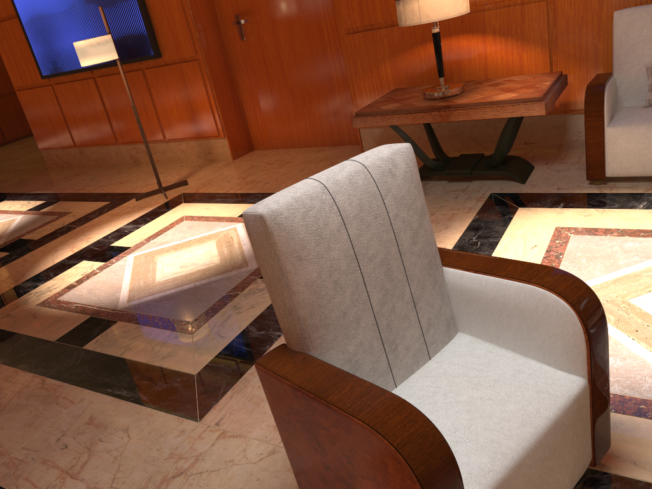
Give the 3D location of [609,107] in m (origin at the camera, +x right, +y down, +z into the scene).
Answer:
(1.62, -0.66, 3.23)

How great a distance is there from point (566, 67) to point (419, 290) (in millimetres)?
2935

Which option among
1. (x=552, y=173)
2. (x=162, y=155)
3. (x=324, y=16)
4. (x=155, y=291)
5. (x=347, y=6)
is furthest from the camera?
(x=162, y=155)

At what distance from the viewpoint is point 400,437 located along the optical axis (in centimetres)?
109

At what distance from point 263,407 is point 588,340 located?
1.24m

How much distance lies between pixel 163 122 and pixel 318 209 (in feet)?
16.6

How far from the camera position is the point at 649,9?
10.8ft

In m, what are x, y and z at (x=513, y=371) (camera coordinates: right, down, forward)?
(0.50, 0.40, 1.50)

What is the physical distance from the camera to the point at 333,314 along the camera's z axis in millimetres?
1419

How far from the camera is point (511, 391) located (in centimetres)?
143

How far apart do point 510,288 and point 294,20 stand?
4.24 m

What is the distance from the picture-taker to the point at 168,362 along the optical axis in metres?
2.59

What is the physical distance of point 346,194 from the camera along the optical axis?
144 centimetres

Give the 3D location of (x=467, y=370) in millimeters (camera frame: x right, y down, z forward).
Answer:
(384, 402, 1531)

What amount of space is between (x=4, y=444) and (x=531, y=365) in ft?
6.78

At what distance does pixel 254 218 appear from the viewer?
4.45 feet

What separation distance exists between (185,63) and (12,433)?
4.02 metres

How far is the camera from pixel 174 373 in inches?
98.3

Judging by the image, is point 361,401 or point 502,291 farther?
point 502,291

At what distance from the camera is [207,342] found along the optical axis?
267 centimetres

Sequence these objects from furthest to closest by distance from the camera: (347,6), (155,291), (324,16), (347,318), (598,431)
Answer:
(324,16) → (347,6) → (155,291) → (598,431) → (347,318)

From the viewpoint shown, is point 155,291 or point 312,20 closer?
point 155,291

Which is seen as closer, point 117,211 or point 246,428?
point 246,428
